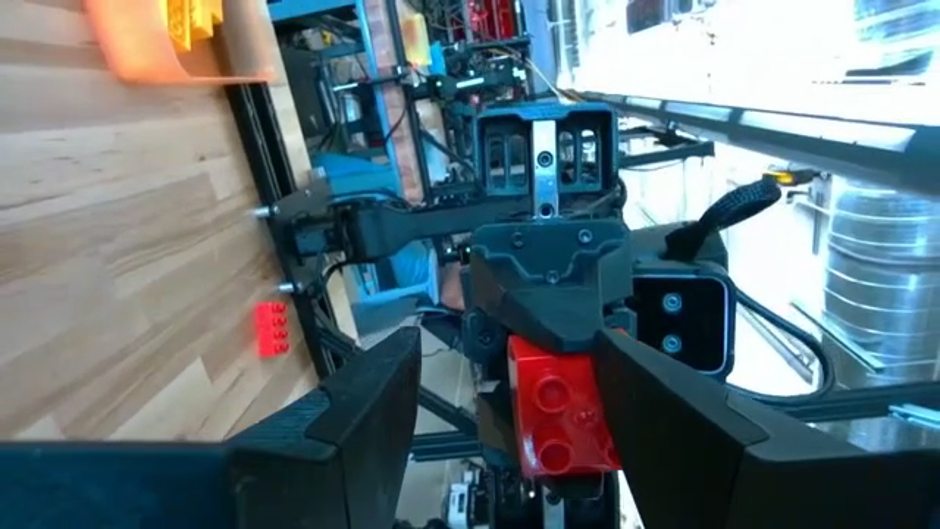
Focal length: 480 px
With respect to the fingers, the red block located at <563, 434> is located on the right.
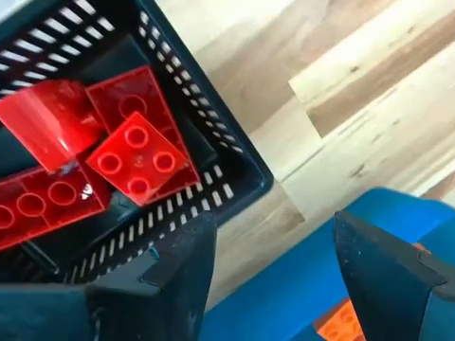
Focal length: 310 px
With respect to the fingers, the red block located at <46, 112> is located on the left.
